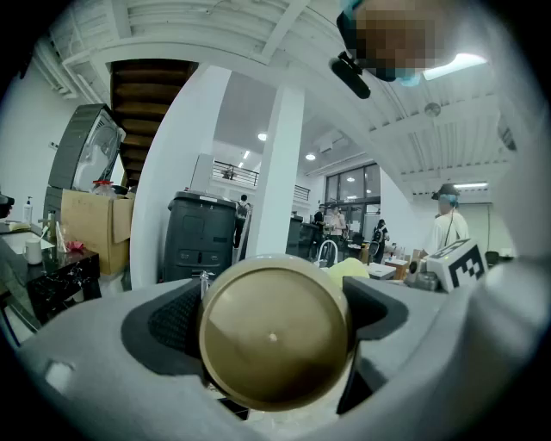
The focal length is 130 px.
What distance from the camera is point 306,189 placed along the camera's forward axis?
20.164ft

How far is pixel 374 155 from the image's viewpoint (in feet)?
6.23

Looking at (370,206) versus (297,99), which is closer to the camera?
(297,99)

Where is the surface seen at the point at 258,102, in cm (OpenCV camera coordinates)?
(-43.4, -302.6, 275.3)

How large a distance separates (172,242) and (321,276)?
1.10 metres

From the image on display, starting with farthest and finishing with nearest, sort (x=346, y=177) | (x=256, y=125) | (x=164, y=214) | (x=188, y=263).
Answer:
(x=346, y=177), (x=256, y=125), (x=164, y=214), (x=188, y=263)

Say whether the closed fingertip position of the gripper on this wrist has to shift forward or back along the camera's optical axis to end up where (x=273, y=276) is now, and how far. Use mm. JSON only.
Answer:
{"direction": "back", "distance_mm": 38}

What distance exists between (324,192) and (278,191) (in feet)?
20.52

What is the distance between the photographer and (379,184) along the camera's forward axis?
4.25 m

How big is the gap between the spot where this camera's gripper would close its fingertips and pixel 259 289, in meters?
0.04

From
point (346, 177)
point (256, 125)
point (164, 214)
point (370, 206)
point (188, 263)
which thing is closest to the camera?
point (188, 263)

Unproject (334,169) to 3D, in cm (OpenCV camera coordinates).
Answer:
(275.7, -224.4, 552.7)

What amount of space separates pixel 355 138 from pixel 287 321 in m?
2.37

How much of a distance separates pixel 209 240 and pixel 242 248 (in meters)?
0.53

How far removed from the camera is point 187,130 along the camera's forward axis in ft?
3.43

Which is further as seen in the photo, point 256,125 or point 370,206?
point 370,206

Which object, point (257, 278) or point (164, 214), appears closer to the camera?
point (257, 278)

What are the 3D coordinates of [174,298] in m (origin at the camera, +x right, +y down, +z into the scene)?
(-0.051, 0.041, 0.050)

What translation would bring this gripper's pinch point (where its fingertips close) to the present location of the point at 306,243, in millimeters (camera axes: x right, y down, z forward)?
(479, 345, 1825)

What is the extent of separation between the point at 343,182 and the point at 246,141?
15.769ft

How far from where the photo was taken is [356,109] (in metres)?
1.26

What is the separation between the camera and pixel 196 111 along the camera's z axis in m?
1.08

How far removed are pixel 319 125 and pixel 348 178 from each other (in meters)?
3.08

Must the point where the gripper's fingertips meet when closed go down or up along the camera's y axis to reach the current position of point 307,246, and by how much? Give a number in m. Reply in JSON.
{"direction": "down", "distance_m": 0.399}

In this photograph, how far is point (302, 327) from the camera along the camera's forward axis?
0.06 meters

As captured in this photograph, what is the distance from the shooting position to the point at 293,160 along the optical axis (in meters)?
0.87

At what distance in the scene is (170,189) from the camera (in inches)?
41.86
